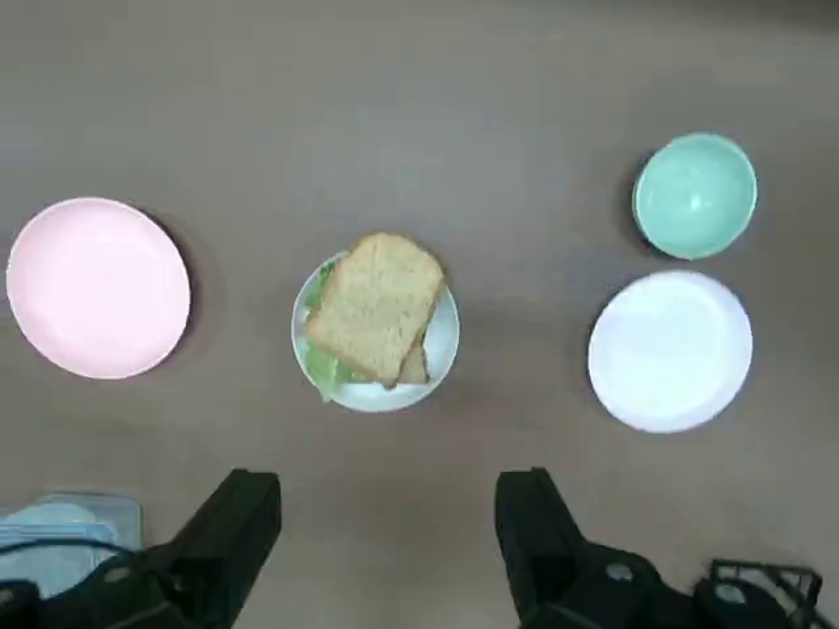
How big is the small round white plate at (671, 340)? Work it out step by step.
Real size ≈ 18.1 cm
Opposite edges: (589, 351), (751, 351)
Size in the image = 751 - 589 = 162 px
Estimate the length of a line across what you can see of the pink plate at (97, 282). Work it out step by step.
Real size ≈ 19.8 cm
Opposite edges: (98, 198), (98, 378)
Size in the image = 378 - 198 = 180 px
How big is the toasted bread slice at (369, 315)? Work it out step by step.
Real size ≈ 13.8 cm
Opposite edges: (345, 362), (410, 240)
Size in the image = √((410 - 345)² + (362 - 240)²) = 138 px
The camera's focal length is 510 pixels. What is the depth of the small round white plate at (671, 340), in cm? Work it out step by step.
Distance from the camera = focal length · real size / size in the image = 510 · 18.1 / 162 = 57.0 cm
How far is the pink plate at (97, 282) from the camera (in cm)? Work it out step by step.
Distance from the camera = focal length · real size / size in the image = 510 · 19.8 / 180 = 56.1 cm
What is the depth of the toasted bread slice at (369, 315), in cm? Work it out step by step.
Distance from the camera = focal length · real size / size in the image = 510 · 13.8 / 138 = 51.0 cm
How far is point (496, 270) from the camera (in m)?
0.568
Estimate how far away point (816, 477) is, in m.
0.607
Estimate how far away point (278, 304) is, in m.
0.577
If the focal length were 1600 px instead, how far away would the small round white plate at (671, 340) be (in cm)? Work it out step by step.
Distance from the camera = focal length · real size / size in the image = 1600 · 18.1 / 162 = 178.8 cm
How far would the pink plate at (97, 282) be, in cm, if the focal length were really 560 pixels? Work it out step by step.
Distance from the camera = focal length · real size / size in the image = 560 · 19.8 / 180 = 61.6 cm
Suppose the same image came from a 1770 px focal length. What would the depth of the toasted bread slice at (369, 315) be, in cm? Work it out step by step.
Distance from the camera = focal length · real size / size in the image = 1770 · 13.8 / 138 = 177.0 cm
